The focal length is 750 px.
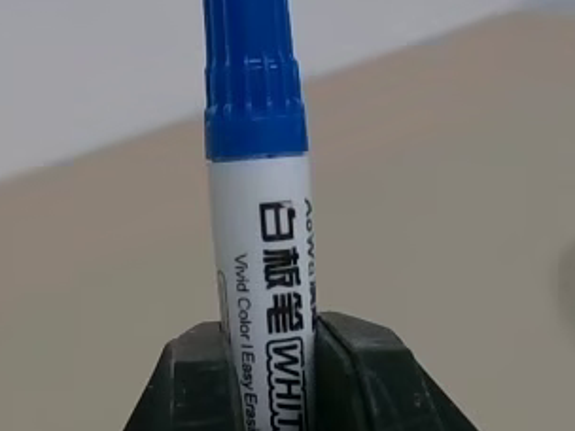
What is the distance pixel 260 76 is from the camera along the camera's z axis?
0.09 metres

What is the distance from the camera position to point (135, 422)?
0.234 feet

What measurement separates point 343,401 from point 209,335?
20 millimetres

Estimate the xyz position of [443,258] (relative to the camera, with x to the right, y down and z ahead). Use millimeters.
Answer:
(85, 24, 421)

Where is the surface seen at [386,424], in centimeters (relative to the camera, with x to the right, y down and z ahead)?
(0.9, 2.0, 7.0)

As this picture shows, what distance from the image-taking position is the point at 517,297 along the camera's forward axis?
1.248ft

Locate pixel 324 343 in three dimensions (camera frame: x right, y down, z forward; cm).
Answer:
(0.4, 1.5, 8.6)

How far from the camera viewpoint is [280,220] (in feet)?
0.29

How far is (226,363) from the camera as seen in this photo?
0.265ft

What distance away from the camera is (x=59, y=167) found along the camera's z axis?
58.9 centimetres

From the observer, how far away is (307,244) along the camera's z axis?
89 millimetres

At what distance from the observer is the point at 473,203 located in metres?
0.48

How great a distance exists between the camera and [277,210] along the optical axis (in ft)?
0.29
